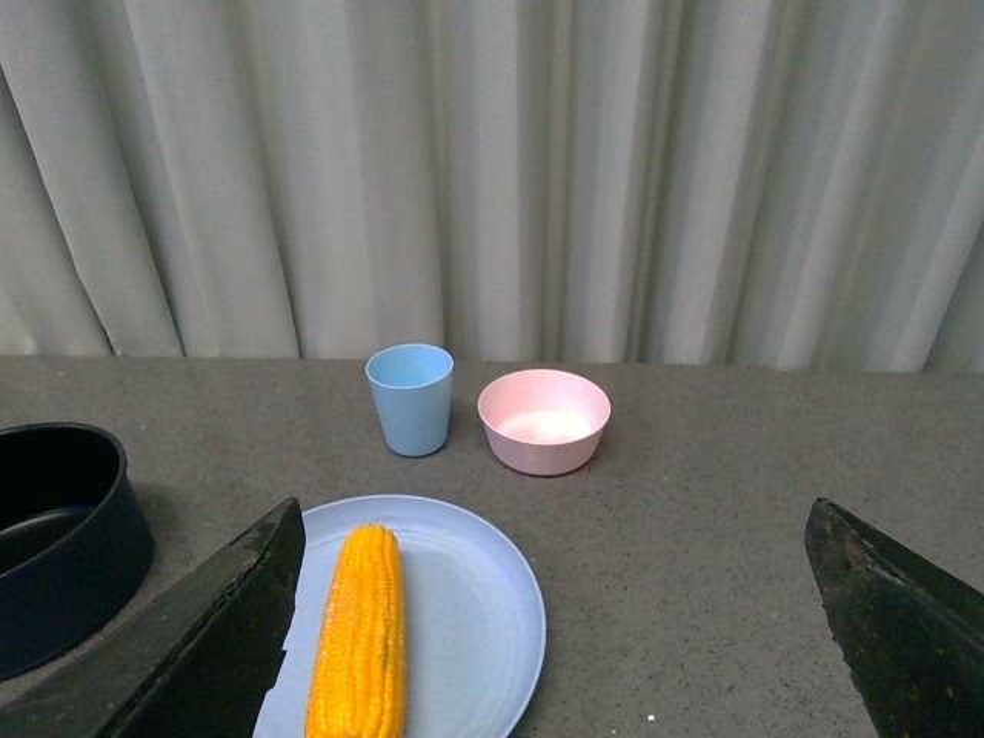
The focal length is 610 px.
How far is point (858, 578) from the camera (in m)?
0.086
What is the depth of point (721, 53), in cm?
55.8
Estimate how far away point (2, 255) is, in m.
0.670
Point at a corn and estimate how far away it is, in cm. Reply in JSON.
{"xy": [355, 635], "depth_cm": 34.2}
